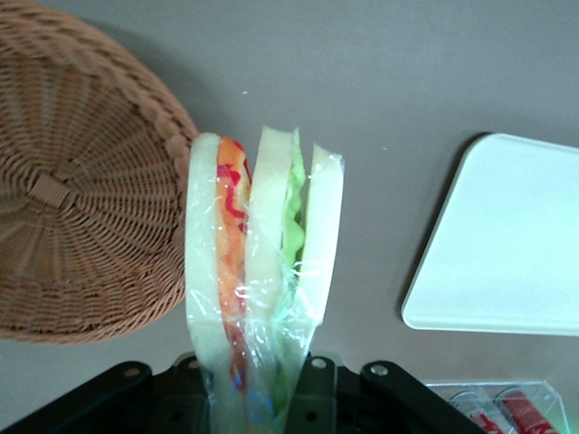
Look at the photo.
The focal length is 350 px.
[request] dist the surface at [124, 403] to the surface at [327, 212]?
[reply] Approximately 8.2 cm
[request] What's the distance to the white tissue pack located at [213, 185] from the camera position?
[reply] Not in view
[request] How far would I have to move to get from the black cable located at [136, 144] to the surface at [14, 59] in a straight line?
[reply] No black cable visible
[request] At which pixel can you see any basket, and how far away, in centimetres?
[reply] [77, 199], 31.8 cm
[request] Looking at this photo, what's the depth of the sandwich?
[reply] Approximately 10.4 cm
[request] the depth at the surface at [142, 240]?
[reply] Approximately 34.7 cm
